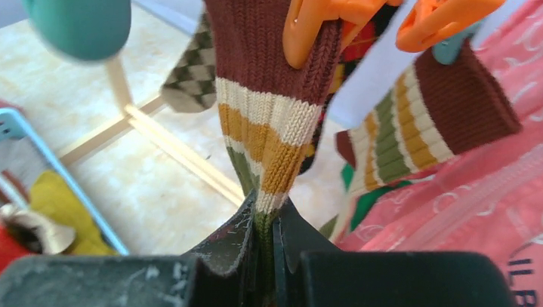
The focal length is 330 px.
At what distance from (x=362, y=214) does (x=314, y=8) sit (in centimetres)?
46.0

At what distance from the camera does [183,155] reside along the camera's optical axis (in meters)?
0.515

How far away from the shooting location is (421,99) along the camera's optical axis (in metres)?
0.195

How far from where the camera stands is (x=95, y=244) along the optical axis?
0.376 metres

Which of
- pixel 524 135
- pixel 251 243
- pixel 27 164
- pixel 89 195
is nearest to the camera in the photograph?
pixel 251 243

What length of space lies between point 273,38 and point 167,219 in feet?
1.372

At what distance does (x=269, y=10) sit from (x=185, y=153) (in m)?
0.433

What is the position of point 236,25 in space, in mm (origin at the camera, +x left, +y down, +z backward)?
(11, -41, -104)

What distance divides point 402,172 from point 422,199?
3.24 inches

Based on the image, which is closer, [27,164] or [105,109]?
[27,164]

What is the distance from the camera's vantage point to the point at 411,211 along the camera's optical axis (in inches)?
11.48

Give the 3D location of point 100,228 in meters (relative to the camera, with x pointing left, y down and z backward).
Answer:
(0.194, 0.085, -0.375)

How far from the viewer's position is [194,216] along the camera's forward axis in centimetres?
47.6

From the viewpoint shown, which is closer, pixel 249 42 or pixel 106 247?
pixel 249 42

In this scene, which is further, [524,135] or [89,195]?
[89,195]

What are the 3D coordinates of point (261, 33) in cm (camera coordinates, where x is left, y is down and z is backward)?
(0.3, -3.7, -10.1)

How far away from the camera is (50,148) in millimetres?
507

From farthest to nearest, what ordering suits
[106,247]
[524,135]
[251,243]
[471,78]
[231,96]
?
[106,247] → [524,135] → [471,78] → [231,96] → [251,243]

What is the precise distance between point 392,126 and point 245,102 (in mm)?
147

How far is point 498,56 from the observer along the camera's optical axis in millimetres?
264

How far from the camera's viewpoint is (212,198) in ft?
1.628

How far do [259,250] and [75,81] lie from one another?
63.0 centimetres

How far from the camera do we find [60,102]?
56.4 centimetres
